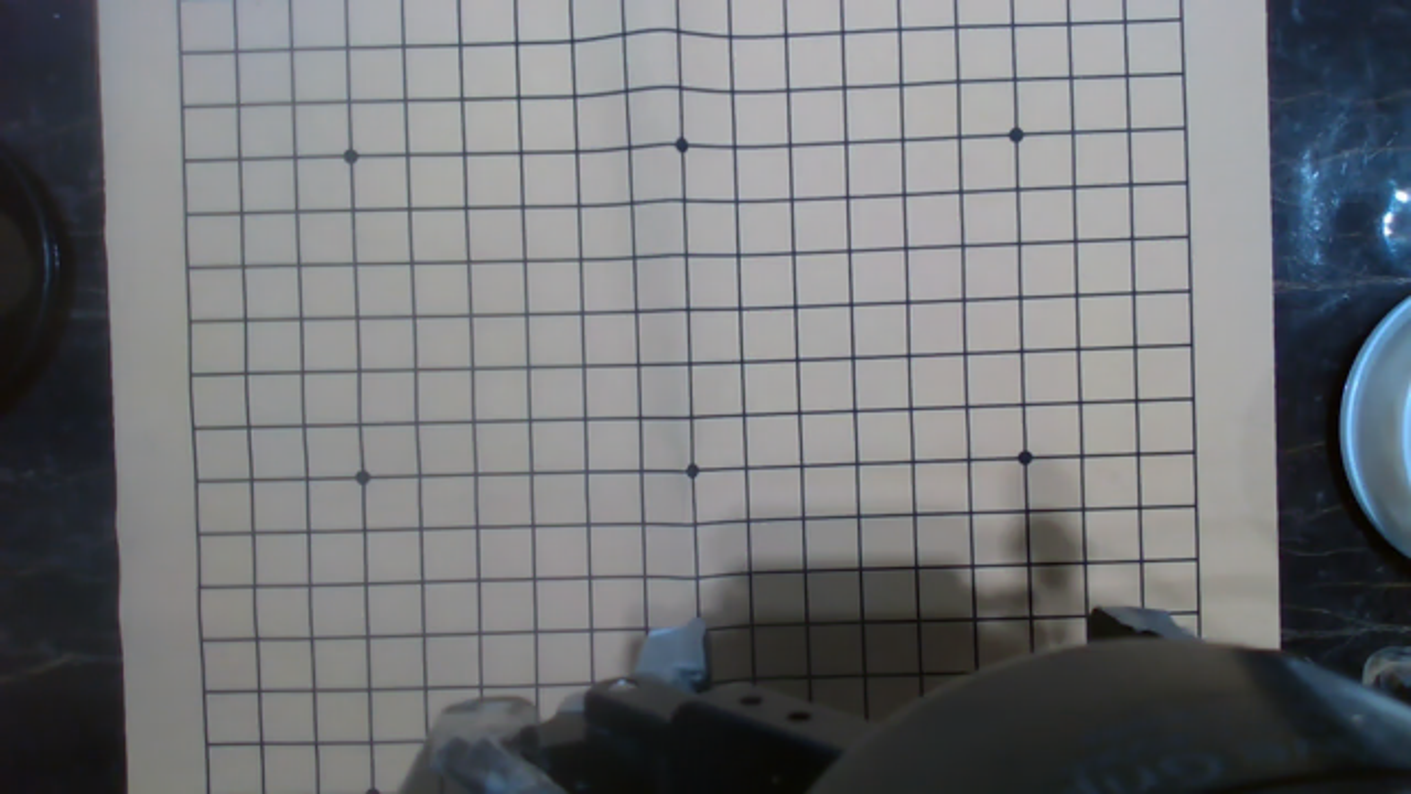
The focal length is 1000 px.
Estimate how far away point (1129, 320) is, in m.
0.42
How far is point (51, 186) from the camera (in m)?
0.42
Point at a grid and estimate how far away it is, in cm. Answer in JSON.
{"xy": [688, 290], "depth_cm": 42.0}
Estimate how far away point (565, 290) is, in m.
0.42
